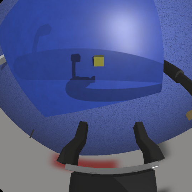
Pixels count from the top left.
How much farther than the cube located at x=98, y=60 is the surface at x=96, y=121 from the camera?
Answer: 144.4 cm.
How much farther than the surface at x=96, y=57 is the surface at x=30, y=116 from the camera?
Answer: 164.0 cm.
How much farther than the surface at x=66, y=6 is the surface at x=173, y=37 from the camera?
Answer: 42.3 cm.
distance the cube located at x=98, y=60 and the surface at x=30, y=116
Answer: 264.7 cm.
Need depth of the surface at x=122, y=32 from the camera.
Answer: 26.9 cm.
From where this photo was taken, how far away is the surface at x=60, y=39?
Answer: 29.7 cm.
